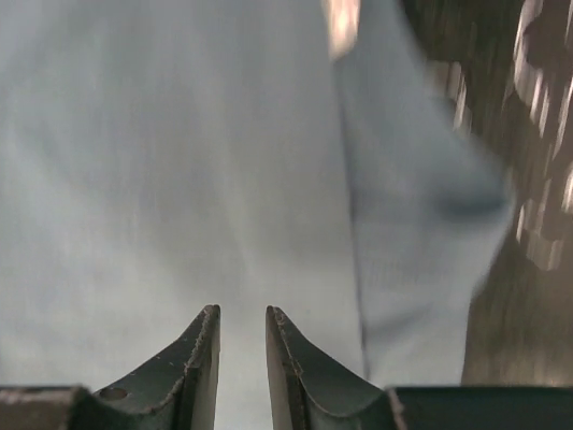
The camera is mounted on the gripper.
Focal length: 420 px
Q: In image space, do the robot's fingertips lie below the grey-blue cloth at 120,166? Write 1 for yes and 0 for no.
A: 1.
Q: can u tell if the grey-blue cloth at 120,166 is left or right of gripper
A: Left, I think.
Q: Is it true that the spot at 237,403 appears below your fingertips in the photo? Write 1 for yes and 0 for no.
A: 1.
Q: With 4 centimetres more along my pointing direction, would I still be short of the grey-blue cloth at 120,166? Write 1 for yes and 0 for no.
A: 1
